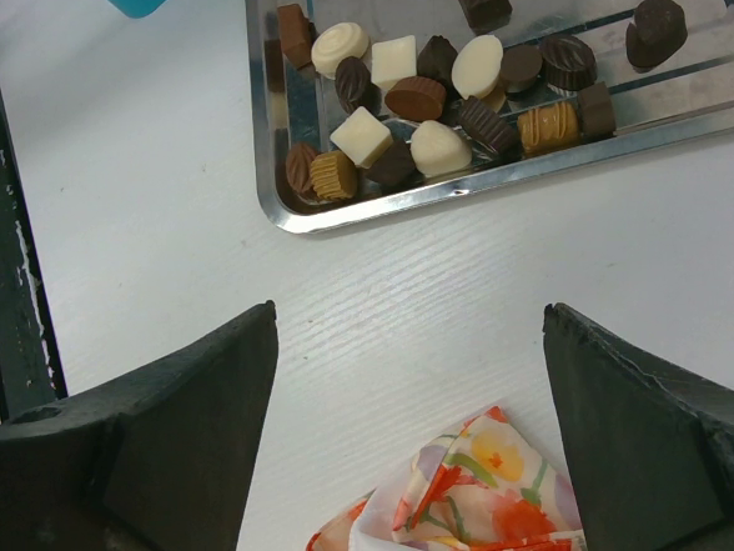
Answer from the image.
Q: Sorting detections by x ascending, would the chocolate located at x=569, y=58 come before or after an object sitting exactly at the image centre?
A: after
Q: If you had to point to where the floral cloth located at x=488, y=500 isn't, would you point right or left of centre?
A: left
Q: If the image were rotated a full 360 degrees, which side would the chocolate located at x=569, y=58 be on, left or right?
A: right
